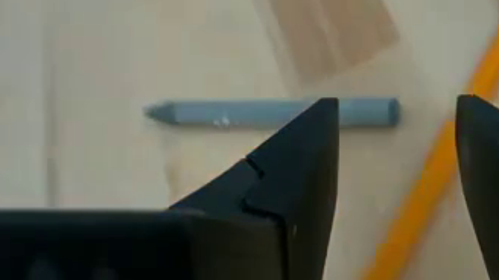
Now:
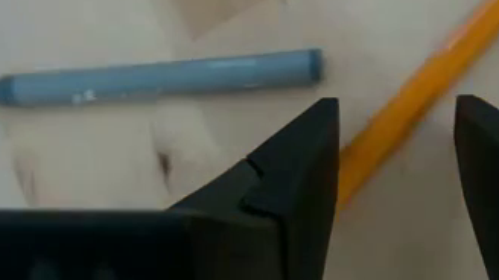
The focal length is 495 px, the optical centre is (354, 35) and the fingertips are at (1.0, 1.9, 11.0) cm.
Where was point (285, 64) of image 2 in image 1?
[370, 108]
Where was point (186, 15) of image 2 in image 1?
[300, 70]
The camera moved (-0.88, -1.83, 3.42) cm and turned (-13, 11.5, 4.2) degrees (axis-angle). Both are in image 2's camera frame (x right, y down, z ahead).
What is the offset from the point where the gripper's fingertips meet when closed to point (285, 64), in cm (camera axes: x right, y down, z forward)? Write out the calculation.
In image 1: (370, 108)
Lens distortion: small
Without the rotation = (370, 108) rotated by (13, -11.5, -4.2) degrees = (271, -3)
Shift in y = -3 - 64 = -67 px
Pixels from centre = -3 - 35 = -38 px
Depth = (focal length * move down - pixels from centre * move ahead) / shift = (495 * (-1.83) - (-38) * 3.42) / (-67) = (-905.85 - (-129.96)) / (-67) = -775.89 / (-67) = 11.6 cm
Right of the camera = (x - centre x) * depth / focal length = (285 - 354) * 11.6 / 495 = -1.6 cm
Down from the camera = (y - centre y) * depth / focal length = (64 - 35) * 11.6 / 495 = 0.7 cm
From the fingertips = (right, down, depth) - fingertips = (-1.6, 0.7, 11.6) - (1.0, 1.9, 11.0) = (-2.6, -1.2, 0.6) cm
Is that point where the fingertips would close? maybe
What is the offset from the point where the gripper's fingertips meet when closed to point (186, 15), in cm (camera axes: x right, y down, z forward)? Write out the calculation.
In image 1: (300, 70)
Lens distortion: small
Without the rotation = (300, 70) rotated by (13, -11.5, -4.2) degrees = (193, -36)
Shift in y = -36 - 15 = -51 px
Pixels from centre = -36 - 35 = -71 px
Depth = (focal length * move down - pixels from centre * move ahead) / shift = (495 * (-1.83) - (-71) * 3.42) / (-51) = (-905.85 - (-242.82)) / (-51) = -663.03 / (-51) = 13.0 cm
Right of the camera = (x - centre x) * depth / focal length = (186 - 354) * 13.0 / 495 = -4.4 cm
Down from the camera = (y - centre y) * depth / focal length = (15 - 35) * 13.0 / 495 = -0.5 cm
From the fingertips = (right, down, depth) - fingertips = (-4.4, -0.5, 13.0) - (1.0, 1.9, 11.0) = (-5.4, -2.4, 2.0) cm
Is that point where the fingertips would close? no
